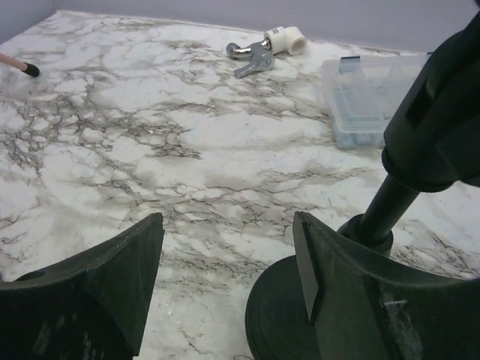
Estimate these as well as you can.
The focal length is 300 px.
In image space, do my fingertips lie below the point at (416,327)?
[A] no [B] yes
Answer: A
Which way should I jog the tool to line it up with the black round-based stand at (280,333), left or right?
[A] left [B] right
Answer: B
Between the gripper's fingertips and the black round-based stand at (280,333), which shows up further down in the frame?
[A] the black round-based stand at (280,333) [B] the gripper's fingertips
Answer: A
